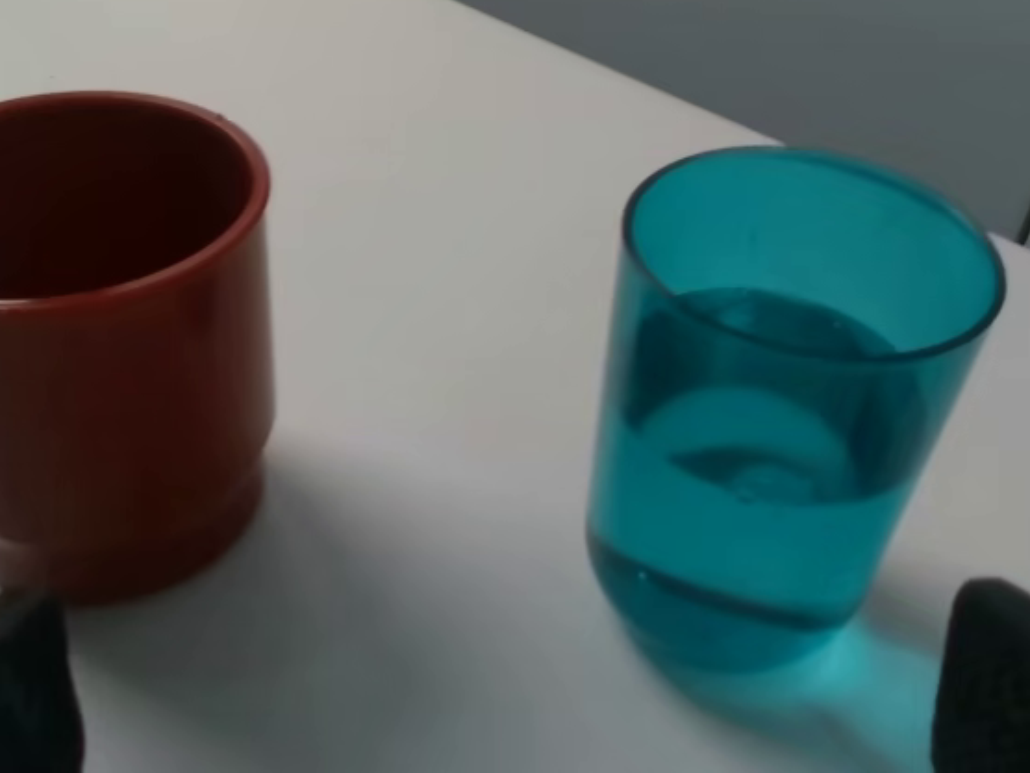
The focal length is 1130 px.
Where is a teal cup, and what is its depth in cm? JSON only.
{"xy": [793, 405], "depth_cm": 20.3}
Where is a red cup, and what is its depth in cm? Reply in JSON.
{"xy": [73, 338], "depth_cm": 19.8}
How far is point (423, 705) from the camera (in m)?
0.25
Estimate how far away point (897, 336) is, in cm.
24.3
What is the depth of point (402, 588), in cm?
27.4
